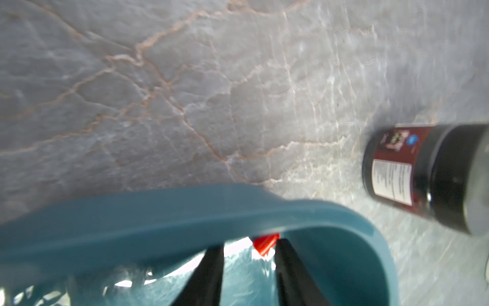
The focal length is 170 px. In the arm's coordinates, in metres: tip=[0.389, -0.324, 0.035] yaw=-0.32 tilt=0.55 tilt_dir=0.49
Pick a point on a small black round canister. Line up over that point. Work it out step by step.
Small black round canister: at (425, 168)
Going straight down, the gripper lands at: (235, 232)
Gap right in the image ≈ 0.115 m
Gap up in the image ≈ 0.038 m
Image right, in the arm's axes = (cos(yaw), sin(yaw)) = (cos(-0.32), sin(-0.32)) = (0.949, -0.315)
Image up, in the arm's axes = (-sin(yaw), cos(yaw)) = (0.315, 0.949)
Move = gap right × image right + gap up × image up = 0.115 × (0.949, -0.315) + 0.038 × (0.315, 0.949) = (0.121, 0.000) m
Goal = tip + move = (0.389, -0.324) + (0.121, 0.000) = (0.510, -0.324) m
Distance to move = √(0.121² + 0.000²) = 0.121 m
Already lined up (within 0.02 m)? 0.121 ≥ 0.02, so no
